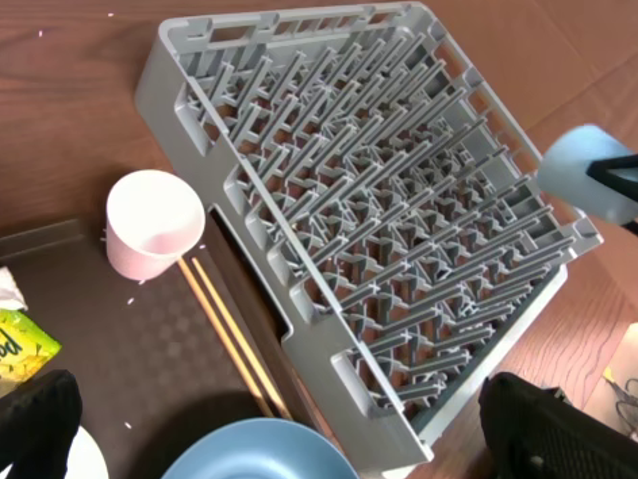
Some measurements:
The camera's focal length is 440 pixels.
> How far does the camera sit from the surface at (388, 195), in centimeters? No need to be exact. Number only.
59
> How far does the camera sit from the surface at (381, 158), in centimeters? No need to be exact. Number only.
63
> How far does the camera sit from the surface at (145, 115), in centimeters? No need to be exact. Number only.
46
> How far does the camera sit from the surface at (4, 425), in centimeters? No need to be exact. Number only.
7
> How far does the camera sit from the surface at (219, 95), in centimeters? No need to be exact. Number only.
47
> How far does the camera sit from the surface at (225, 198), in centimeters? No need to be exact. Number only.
42
